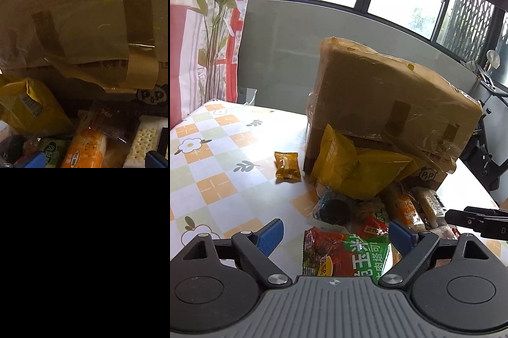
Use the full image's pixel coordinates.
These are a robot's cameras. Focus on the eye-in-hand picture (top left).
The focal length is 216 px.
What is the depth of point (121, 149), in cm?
25.0
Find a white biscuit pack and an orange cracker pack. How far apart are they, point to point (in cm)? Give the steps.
White biscuit pack: pixel (151, 144), depth ~ 22.5 cm
Orange cracker pack: pixel (84, 156), depth ~ 23.3 cm
Offset in the image plane ~ 7.4 cm
Depth offset = 23.3 - 22.5 = 0.8 cm
Total distance = sqrt(offset in the image plane**2 + depth offset**2) = sqrt(7.4**2 + 0.8**2) = 7.4 cm
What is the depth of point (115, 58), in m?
0.238
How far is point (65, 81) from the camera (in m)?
0.291
